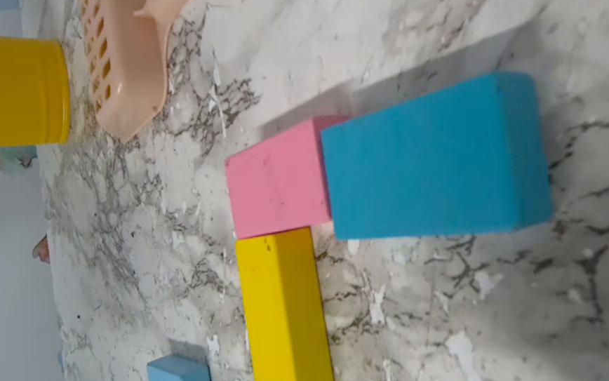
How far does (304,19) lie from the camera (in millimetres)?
160

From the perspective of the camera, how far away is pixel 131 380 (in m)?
0.396

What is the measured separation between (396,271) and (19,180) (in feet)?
2.278

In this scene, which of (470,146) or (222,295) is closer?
(470,146)

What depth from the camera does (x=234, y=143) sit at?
21.2 cm

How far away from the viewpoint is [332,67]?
150 millimetres

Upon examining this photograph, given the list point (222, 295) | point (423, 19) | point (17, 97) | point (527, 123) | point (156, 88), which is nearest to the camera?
point (527, 123)

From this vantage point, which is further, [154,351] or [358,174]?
[154,351]

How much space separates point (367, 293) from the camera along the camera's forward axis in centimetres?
14.7

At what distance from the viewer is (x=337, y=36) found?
0.480 ft

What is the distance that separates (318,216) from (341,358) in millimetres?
52

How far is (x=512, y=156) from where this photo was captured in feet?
0.277

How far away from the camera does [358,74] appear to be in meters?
0.140

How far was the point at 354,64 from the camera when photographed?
141mm

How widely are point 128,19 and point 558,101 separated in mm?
232

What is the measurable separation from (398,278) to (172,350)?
21.4 cm

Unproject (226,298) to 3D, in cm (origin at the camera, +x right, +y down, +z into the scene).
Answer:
(-3.4, 4.7, 23.8)

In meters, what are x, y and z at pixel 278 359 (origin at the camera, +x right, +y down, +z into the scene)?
(-0.007, 0.053, 0.167)

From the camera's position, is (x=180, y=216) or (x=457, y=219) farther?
(x=180, y=216)

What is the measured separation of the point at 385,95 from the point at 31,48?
1.408 ft

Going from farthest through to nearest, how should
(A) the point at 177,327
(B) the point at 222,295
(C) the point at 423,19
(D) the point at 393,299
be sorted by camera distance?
(A) the point at 177,327 → (B) the point at 222,295 → (D) the point at 393,299 → (C) the point at 423,19

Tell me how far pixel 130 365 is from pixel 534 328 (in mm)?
353

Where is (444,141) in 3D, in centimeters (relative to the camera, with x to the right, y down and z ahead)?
(3.0, -1.0, 9.6)
